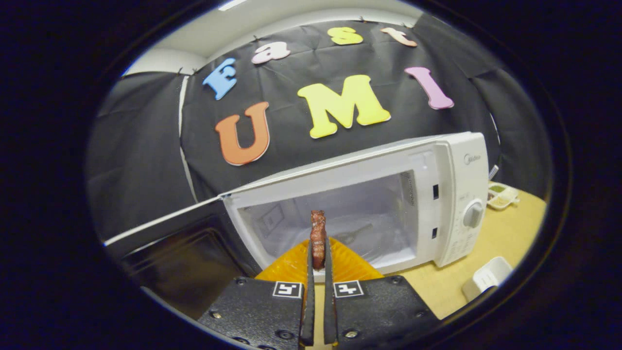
is the camera less than 50 centimetres away from the surface at (x=302, y=191)
Yes
what depth is the surface at (x=349, y=175) at
No need to be exact. Write numbers in words.
Eighteen centimetres
I'm trying to figure out how much farther back the surface at (x=331, y=71) is than the surface at (x=430, y=256). Any idea? No need to be exact. Write numbers in words.
Thirty-four centimetres
Estimate the distance from the camera to the surface at (x=418, y=228). No need to be exact. Write numbers in words.
Eighteen centimetres
For the log: distance between the surface at (x=430, y=256) and the surface at (x=331, y=71)? No need to be exact. Write numbers in words.
Seventy-nine centimetres
How far does the surface at (x=321, y=121) lie from the point of view of this shot? No need to be exact. Write numbers in words.
Fifty-seven centimetres
Next, the distance between the surface at (x=349, y=175) and the surface at (x=418, y=228). No need to be exact. Write numbers in words.
Fifteen centimetres
